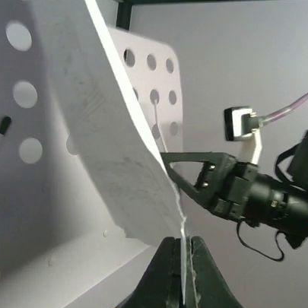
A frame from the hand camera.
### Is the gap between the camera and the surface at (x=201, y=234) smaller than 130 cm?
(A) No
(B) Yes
(B) Yes

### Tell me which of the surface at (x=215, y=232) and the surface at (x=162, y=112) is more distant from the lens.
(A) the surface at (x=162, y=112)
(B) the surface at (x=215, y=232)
(B) the surface at (x=215, y=232)

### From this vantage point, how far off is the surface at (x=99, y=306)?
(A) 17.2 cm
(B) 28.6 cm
(B) 28.6 cm

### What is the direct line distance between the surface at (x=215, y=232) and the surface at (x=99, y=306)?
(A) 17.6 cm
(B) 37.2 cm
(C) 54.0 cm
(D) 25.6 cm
(C) 54.0 cm

